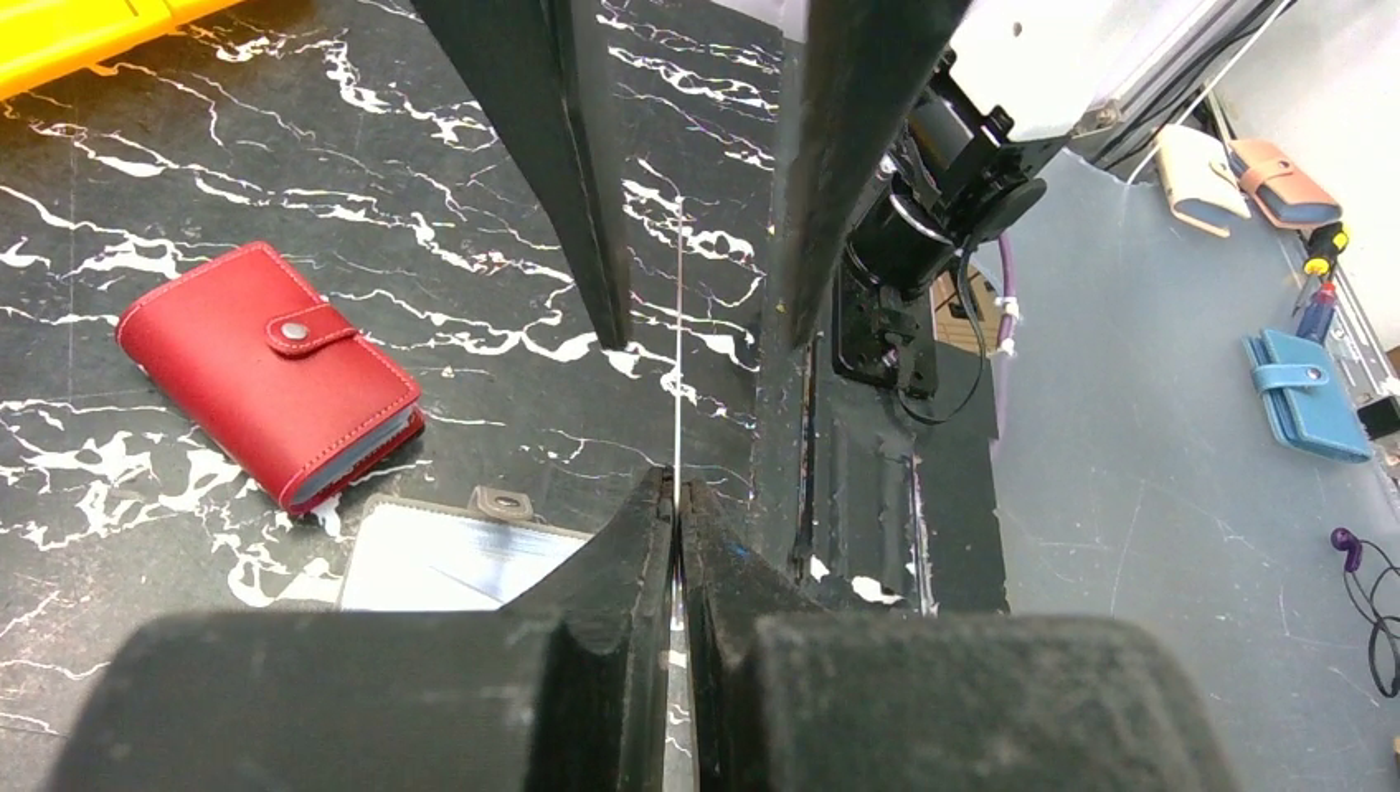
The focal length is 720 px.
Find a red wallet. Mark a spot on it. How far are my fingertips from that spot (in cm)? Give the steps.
Where the fingertips would meet: pixel (675, 488), depth ≈ 14.9 cm
Red wallet: pixel (250, 350), depth ≈ 28.9 cm
Forward = object depth - fingertip depth = 28.9 - 14.9 = 14.0 cm
Right of the fingertips ≈ -17.6 cm
Down from the fingertips ≈ -3.9 cm
Total distance = √(forward² + right² + down²) = √(14.0² + (-17.6)² + (-3.9)²) = 22.8 cm
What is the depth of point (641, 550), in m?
0.098
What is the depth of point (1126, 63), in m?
0.642
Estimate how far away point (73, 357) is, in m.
0.299
